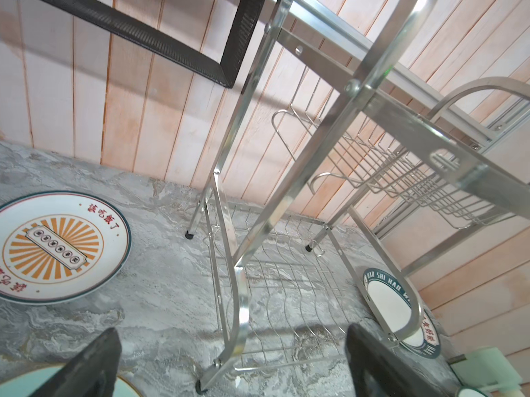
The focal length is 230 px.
Query: Would a gripper entering from the right border of the photo reach the lettered plate located at (51,245) sooner than one entering from the left border?
Result: no
Query: If a curtain were drawn across the photo starting from the left edge, would the pale green plate located at (12,391) be hidden before the centre is?
Result: yes
Query: Going by the picture, should the pale green plate located at (12,391) be shifted right or left to make it more off-centre?
Result: left
